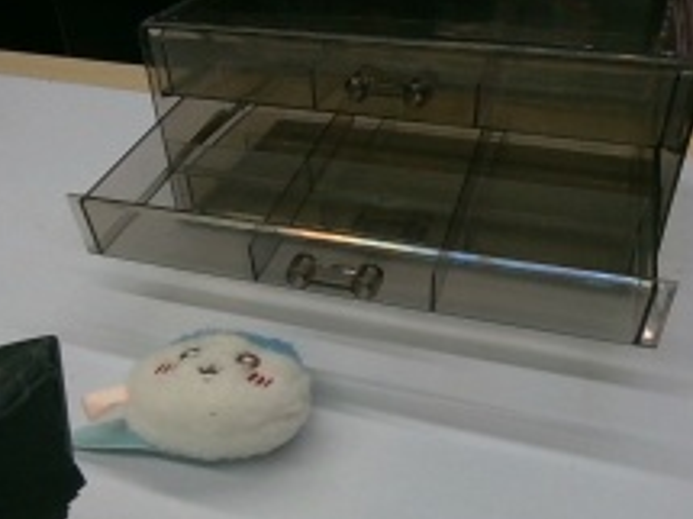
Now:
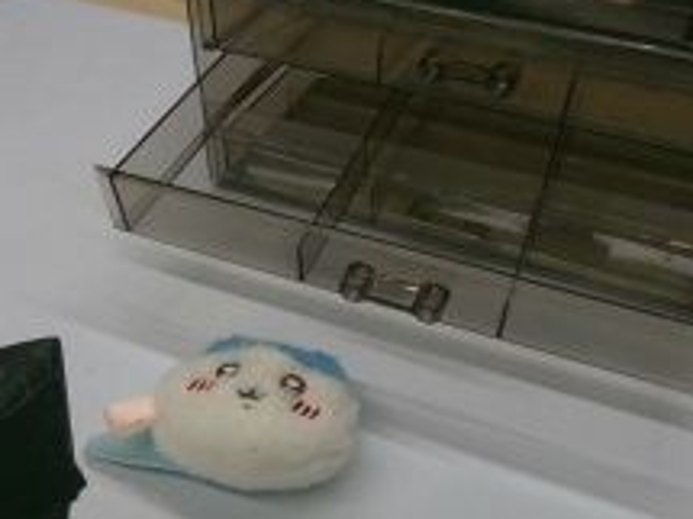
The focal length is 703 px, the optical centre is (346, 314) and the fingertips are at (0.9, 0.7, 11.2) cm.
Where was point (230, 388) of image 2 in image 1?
[191, 366]
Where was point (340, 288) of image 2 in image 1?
[287, 278]
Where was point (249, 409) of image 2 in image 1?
[208, 381]
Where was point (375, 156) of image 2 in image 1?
[320, 174]
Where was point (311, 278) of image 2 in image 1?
[263, 278]
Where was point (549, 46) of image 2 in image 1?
[456, 61]
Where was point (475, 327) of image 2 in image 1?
[410, 303]
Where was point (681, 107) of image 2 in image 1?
[573, 100]
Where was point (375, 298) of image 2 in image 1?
[317, 281]
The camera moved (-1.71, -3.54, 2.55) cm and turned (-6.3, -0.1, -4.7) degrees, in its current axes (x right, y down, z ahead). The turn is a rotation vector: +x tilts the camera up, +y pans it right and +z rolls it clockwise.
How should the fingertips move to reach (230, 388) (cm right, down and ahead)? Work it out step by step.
Same point in image 1: (191, 366)
Lens distortion: small
With the camera's turn undone = (191, 366) rotated by (6.3, 0.1, 4.7) degrees = (192, 276)
Parallax in y = 276 − 388 = -112 px
Pixels from centre = 276 − 314 = -38 px
Depth = (focal length × move down − pixels from centre × move ahead) / parallax = (703 × (-3.54) − (-38) × 2.55) / (-112) = (-2488.62 − (-96.9)) / (-112) = -2391.72 / (-112) = 21.4 cm
Right of the camera = (x − centre x) × depth / focal length = (230 − 346) × 21.4 / 703 = -3.5 cm
Down from the camera = (y − centre y) × depth / focal length = (388 − 314) × 21.4 / 703 = 2.3 cm
From the fingertips = (right, down, depth) − fingertips = (-3.5, 2.3, 21.4) − (0.9, 0.7, 11.2) = (-4.4, 1.6, 10.2) cm
Between the fingers? no
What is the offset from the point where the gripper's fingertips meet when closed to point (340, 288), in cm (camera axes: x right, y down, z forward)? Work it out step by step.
Same point in image 1: (287, 278)
Lens distortion: small
With the camera's turn undone = (287, 278) rotated by (6.3, 0.1, 4.7) degrees = (294, 195)
Parallax in y = 195 − 288 = -93 px
Pixels from centre = 195 − 314 = -119 px
Depth = (focal length × move down − pixels from centre × move ahead) / parallax = (703 × (-3.54) − (-119) × 2.55) / (-93) = (-2488.62 − (-303.45)) / (-93) = -2185.17 / (-93) = 23.5 cm
Right of the camera = (x − centre x) × depth / focal length = (340 − 346) × 23.5 / 703 = -0.2 cm
Down from the camera = (y − centre y) × depth / focal length = (288 − 314) × 23.5 / 703 = -0.9 cm
From the fingertips = (right, down, depth) − fingertips = (-0.2, -0.9, 23.5) − (0.9, 0.7, 11.2) = (-1.1, -1.6, 12.3) cm
Between the fingers? no
